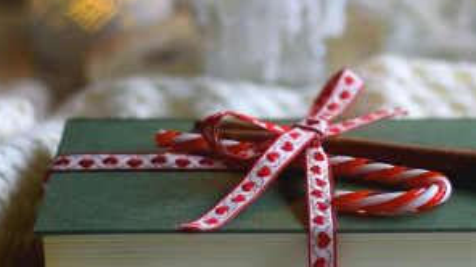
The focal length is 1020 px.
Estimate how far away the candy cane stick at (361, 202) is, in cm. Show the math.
Endpoints: (159, 145), (451, 193)
Actual size ~ 16.0 cm
Apparent size = sqrt((451 - 159)**2 + (193 - 145)**2) = 296 px
Distance from the camera = focal length * actual size / apparent size = 1020 * 16.0 / 296 = 55.1 cm
